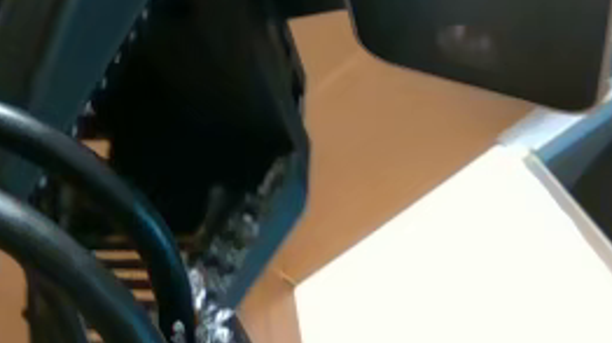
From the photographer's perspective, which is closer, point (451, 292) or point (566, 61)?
point (566, 61)

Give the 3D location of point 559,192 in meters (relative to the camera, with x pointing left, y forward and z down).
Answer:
(-0.287, 0.956, 0.021)

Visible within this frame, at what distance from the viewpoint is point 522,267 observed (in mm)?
899

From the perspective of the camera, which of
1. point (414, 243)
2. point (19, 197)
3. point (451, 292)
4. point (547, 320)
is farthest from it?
point (414, 243)

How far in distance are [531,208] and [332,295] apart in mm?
284

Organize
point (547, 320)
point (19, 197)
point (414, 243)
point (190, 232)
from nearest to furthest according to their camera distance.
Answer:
point (19, 197) < point (190, 232) < point (547, 320) < point (414, 243)

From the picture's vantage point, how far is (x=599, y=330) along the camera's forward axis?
2.574 ft

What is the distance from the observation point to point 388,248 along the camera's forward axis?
1072 millimetres

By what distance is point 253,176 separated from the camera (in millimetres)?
163

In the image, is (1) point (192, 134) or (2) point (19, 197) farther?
(1) point (192, 134)

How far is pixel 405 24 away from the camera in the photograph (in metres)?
0.130

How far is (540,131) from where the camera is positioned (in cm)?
106.2

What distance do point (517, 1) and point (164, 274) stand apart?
0.064m

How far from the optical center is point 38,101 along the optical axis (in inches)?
3.54

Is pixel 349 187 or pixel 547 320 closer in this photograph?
pixel 547 320

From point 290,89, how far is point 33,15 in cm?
8.9

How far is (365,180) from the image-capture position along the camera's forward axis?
106.9 centimetres

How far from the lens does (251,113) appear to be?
155 mm

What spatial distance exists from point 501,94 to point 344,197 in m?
0.946

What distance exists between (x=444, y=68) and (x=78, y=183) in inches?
2.70

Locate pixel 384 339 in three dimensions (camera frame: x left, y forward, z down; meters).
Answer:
(-0.086, 0.956, 0.198)

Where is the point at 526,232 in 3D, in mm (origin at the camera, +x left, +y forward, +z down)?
(-244, 935, 66)

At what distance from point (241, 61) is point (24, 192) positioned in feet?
0.196
